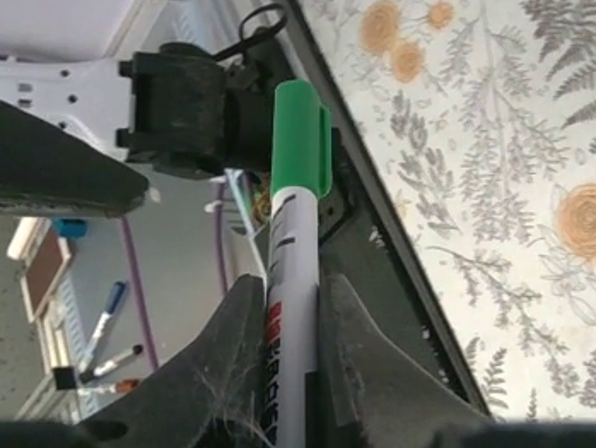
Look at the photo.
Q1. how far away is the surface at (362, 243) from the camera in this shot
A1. Looks like 53.1 centimetres.

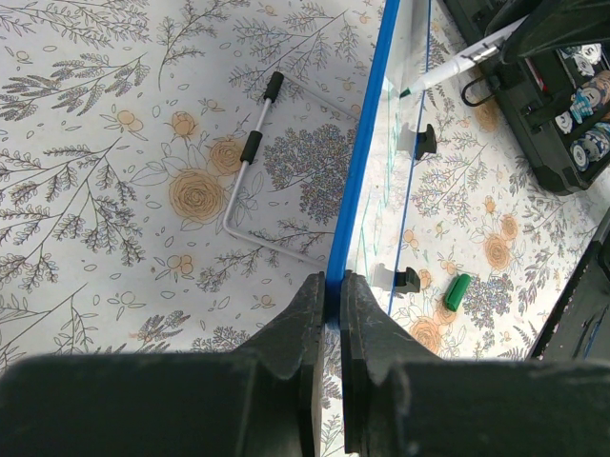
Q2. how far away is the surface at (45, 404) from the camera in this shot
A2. Looks like 3.4 centimetres.

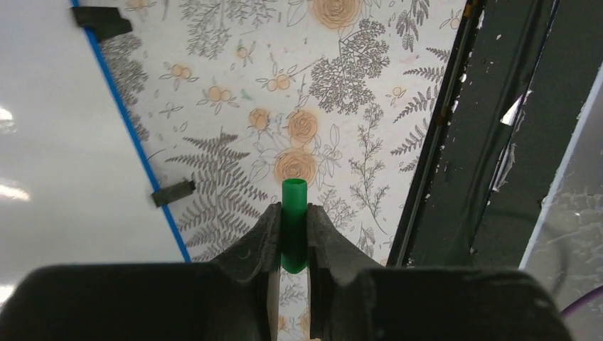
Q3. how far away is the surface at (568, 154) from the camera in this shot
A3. Looks like 29.2 centimetres.

